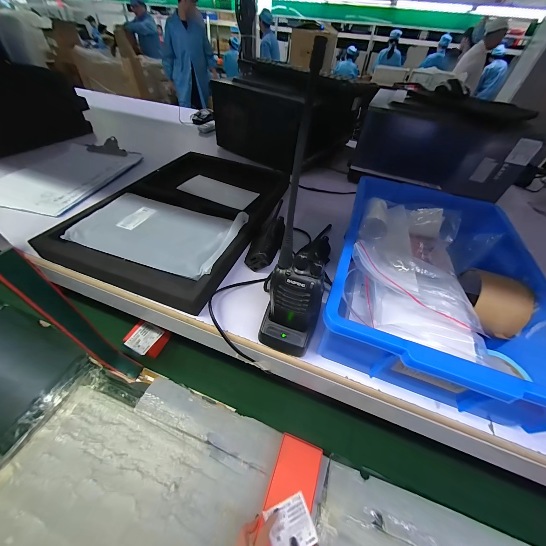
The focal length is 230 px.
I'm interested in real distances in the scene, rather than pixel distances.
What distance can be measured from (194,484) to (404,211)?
0.71 metres

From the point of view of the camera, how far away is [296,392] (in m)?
0.82

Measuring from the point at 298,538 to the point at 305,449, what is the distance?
0.13m

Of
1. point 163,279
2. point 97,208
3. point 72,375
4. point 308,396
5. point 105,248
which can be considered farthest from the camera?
point 308,396

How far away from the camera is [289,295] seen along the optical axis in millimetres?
242

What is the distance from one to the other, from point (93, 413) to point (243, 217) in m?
0.62

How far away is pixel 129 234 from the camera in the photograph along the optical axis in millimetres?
383

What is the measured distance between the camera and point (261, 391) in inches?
32.77

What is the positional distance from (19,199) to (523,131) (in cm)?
124.3

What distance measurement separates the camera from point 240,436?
0.57 m

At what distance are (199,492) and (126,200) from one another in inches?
24.83

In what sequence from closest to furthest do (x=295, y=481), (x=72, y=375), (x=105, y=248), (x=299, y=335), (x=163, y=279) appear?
(x=299, y=335)
(x=163, y=279)
(x=105, y=248)
(x=295, y=481)
(x=72, y=375)

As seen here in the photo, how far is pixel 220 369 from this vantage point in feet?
2.68

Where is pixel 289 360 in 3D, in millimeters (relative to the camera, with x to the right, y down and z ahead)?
(21, 111, 294)

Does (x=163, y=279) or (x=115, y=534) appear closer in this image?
(x=163, y=279)

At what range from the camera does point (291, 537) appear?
426 millimetres

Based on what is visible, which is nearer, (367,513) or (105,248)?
(105,248)

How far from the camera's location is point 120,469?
0.52 metres

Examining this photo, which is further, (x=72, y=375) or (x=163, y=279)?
(x=72, y=375)

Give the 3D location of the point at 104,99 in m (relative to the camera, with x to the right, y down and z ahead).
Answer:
(-0.600, -0.615, 0.826)

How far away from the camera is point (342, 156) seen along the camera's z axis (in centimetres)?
82.0

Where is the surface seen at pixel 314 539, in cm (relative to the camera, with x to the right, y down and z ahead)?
(7.5, 48.5, 42.3)

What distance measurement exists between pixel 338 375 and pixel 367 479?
0.46 metres
